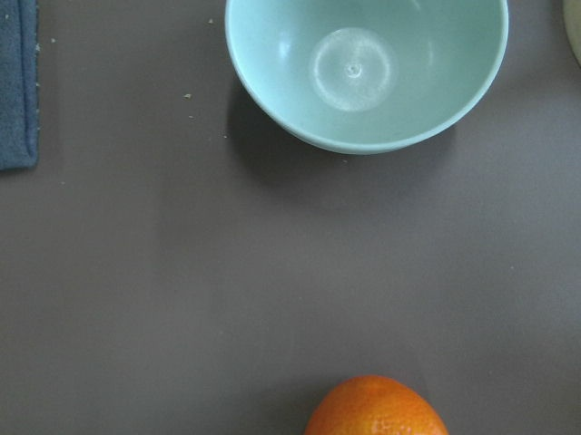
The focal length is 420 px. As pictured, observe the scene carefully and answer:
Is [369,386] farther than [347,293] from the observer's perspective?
No

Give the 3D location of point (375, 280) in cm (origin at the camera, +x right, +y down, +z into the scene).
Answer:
(4.8, 3.7, 24.1)

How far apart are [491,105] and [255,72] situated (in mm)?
145

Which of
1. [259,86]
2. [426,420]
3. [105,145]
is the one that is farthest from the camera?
[105,145]

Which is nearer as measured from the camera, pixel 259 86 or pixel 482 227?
pixel 259 86

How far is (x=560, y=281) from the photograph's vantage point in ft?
0.777

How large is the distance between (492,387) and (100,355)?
0.221 m

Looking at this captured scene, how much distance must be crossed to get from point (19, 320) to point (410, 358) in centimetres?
22.8

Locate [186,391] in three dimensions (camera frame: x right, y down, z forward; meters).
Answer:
(-0.059, 0.099, 0.237)

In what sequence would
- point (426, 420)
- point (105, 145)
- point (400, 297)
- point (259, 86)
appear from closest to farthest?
point (426, 420) < point (259, 86) < point (400, 297) < point (105, 145)

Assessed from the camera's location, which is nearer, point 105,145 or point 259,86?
point 259,86

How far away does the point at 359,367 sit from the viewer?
0.235m

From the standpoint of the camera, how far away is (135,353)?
24.1cm

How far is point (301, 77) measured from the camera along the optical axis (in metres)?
0.251

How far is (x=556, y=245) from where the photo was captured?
240mm

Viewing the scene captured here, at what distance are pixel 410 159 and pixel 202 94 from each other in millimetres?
134

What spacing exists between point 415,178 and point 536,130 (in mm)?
79

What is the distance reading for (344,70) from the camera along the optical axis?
0.831 feet

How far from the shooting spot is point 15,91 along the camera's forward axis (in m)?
0.254

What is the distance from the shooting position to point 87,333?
9.59 inches

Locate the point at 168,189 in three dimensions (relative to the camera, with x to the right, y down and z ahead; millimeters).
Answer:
(-75, -16, 254)

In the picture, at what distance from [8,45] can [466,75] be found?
0.268 m

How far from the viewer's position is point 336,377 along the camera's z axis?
234 mm
